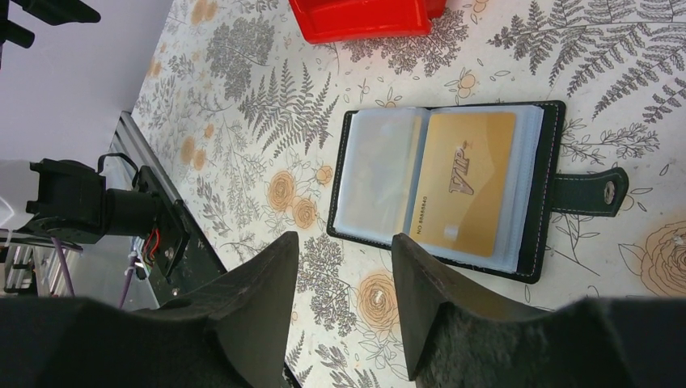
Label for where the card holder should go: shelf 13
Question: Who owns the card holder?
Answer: I can't tell from the photo who owns it.

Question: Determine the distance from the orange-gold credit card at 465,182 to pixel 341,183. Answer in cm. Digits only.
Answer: 10.0

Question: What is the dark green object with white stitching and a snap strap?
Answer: It looks like an open card holder or small wallet with clear plastic sleeves.

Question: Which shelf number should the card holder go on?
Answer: Shelf 13.

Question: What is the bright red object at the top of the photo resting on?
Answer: It is resting on a surface covered with a floral and fern pattern.

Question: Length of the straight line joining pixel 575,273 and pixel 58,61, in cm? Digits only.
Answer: 76.6

